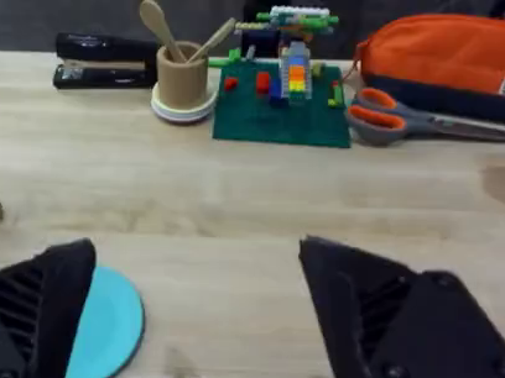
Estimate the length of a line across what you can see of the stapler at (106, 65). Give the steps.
Actual span: about 6.3 cm
Edges: (106, 36), (106, 88)
Span in pixels = 88 - 36 = 52 px
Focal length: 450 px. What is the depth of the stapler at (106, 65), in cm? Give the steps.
Depth = focal length * actual span / span in pixels = 450 * 6.3 / 52 = 54.5 cm
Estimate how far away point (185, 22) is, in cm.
200.8
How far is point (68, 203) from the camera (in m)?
0.47
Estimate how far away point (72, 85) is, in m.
0.59
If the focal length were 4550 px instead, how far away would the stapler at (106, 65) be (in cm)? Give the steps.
Depth = focal length * actual span / span in pixels = 4550 * 6.3 / 52 = 551.2 cm
